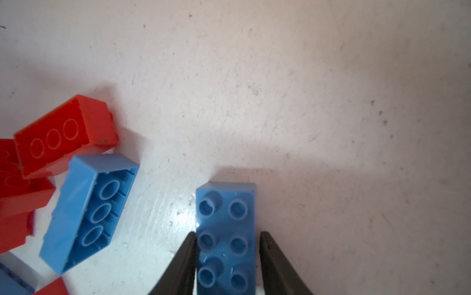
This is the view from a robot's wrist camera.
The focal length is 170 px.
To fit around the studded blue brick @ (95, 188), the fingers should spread 4 cm.
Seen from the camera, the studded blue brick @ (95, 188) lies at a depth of 10 cm.
